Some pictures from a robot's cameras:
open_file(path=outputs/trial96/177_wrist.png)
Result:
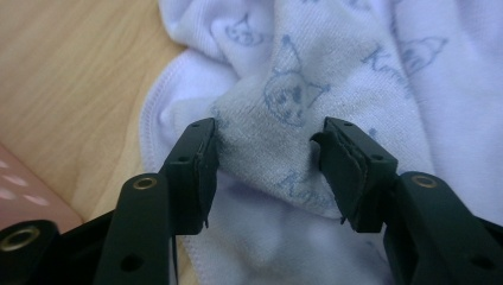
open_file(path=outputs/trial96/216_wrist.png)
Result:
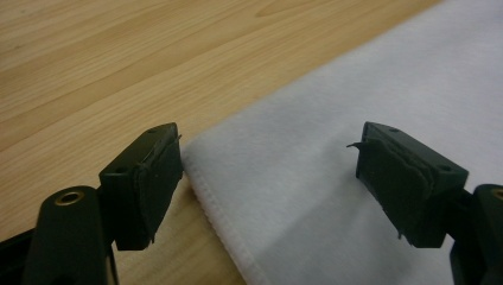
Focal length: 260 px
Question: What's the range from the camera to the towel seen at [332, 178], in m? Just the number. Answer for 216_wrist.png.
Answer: 0.100

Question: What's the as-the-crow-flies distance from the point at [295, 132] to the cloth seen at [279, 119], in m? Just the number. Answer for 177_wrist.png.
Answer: 0.008

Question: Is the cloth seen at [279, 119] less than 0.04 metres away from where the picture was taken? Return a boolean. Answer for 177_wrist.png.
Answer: false

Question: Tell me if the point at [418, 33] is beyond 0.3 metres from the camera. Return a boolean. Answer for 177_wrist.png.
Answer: false

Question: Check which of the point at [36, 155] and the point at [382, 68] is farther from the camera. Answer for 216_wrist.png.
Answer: point at [382, 68]

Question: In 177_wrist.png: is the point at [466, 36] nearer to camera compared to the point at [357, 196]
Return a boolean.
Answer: false

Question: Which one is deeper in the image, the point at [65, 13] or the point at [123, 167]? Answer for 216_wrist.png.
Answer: point at [65, 13]

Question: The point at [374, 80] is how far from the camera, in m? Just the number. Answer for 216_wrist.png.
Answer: 0.132

